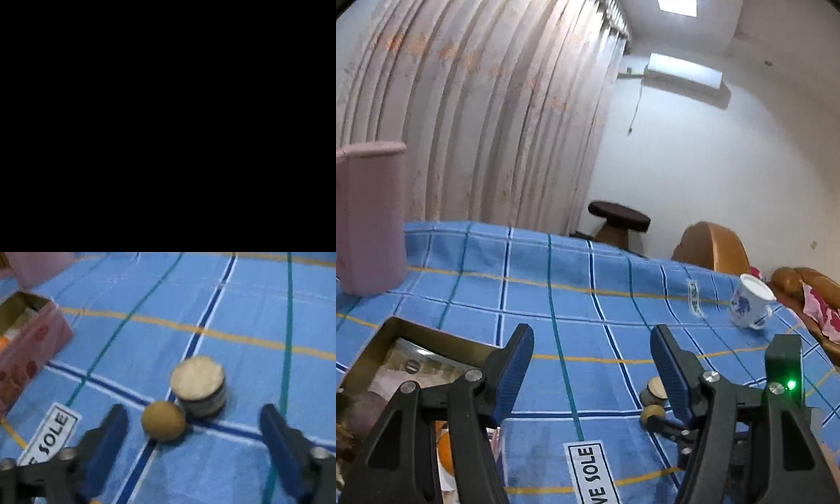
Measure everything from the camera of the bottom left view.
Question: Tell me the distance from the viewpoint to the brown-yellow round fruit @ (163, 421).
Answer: About 12.4 cm

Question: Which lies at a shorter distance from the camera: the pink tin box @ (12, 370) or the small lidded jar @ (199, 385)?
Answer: The small lidded jar

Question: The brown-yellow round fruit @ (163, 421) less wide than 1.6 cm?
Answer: No

